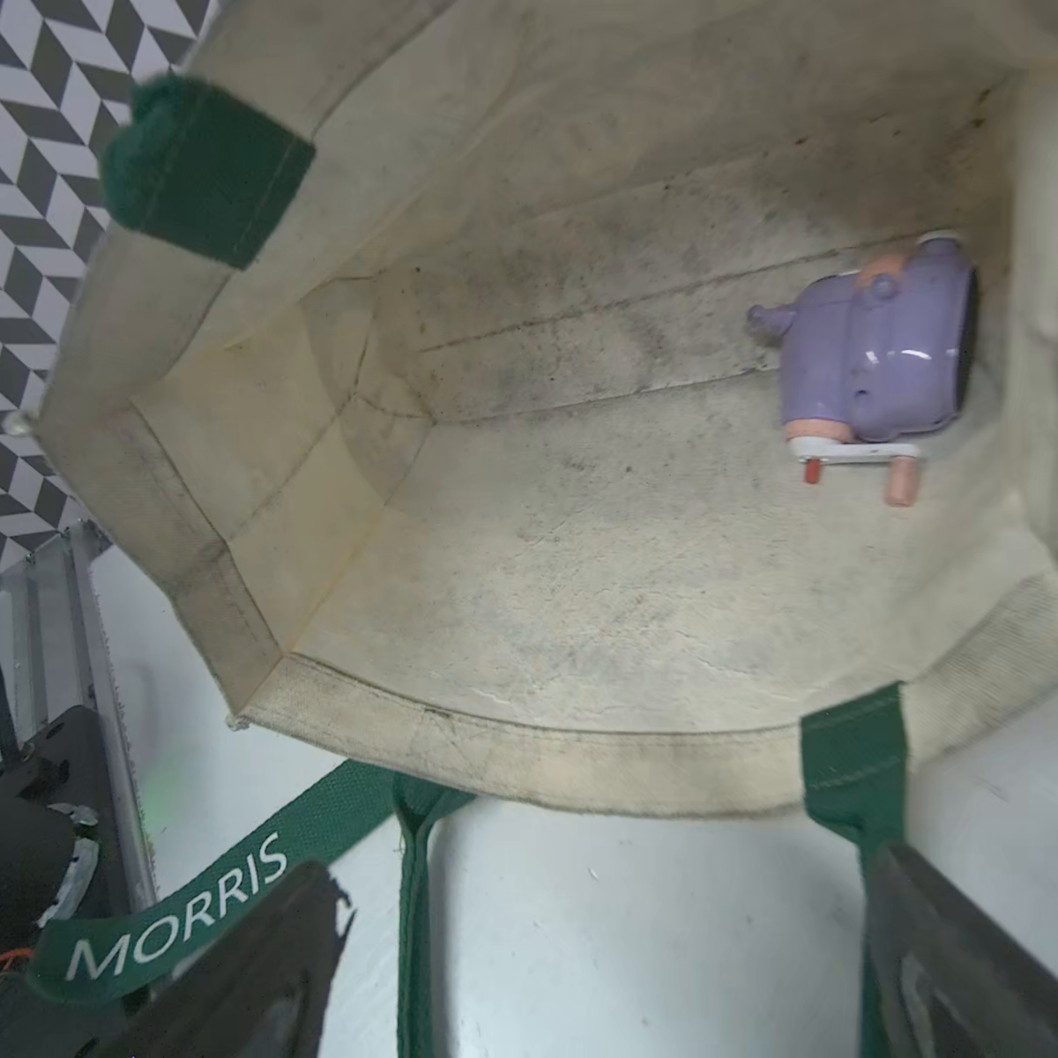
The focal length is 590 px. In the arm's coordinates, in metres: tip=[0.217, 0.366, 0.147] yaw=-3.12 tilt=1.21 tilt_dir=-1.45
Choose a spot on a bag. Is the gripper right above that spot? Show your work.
Bag: pixel (418, 431)
Going straight down, the gripper lands at: (655, 997)
Gap right in the image ~ -0.108 m
Gap up in the image ~ 0.261 m
Image right, in the arm's axes = (cos(yaw), sin(yaw)) = (cos(-3.12), sin(-3.12)) = (-1.000, -0.022)
Image up, in the arm's axes = (-sin(yaw), cos(yaw)) = (0.022, -1.000)
Move = gap right * image right + gap up * image up = -0.108 * (-1.000, -0.022) + 0.261 * (0.022, -1.000) = (0.114, -0.259) m
Target = tip + move = (0.217, 0.366) + (0.114, -0.259) = (0.331, 0.107) m
Length of the move = sqrt(0.114**2 + (-0.259)**2) = 0.283 m
Lined up (within 0.02 m)? 0.283 >= 0.02, so no
